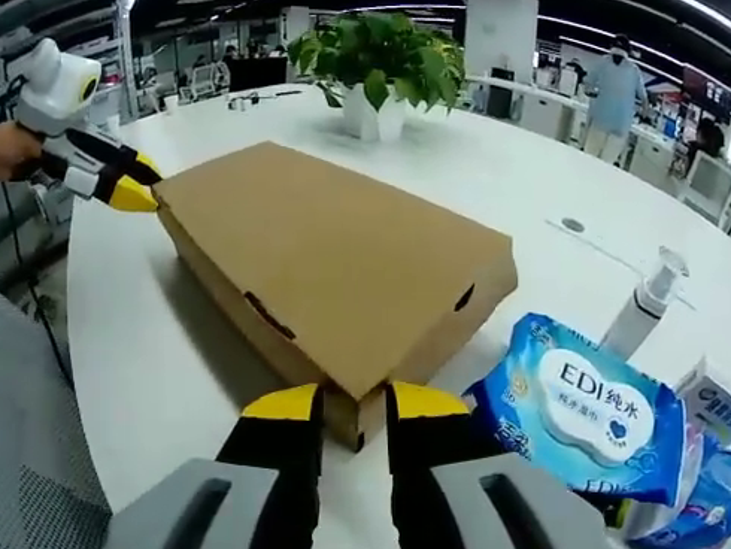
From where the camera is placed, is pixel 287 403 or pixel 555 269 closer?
pixel 287 403

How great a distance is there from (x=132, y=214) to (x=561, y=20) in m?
6.998

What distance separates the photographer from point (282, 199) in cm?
22.5

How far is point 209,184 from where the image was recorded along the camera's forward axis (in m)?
0.243

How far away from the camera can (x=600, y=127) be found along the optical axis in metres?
1.772

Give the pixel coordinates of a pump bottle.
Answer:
(645, 297)

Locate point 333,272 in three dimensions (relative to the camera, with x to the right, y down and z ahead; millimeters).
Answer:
(-17, -1, 163)

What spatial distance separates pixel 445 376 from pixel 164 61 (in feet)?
22.934

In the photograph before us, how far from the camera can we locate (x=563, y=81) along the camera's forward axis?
11.485 feet

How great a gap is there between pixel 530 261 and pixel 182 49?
22.835 feet

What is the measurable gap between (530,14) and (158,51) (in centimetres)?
693.5

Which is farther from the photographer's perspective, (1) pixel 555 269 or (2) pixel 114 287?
(1) pixel 555 269

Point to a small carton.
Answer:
[719,403]

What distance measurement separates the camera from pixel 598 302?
10.90 inches

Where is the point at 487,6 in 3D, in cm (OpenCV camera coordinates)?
(212.5, -440.6, 353.9)

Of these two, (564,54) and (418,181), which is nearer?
(418,181)

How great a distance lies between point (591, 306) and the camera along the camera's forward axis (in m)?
0.272

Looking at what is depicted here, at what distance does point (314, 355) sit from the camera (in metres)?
0.125

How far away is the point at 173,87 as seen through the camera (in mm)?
4220
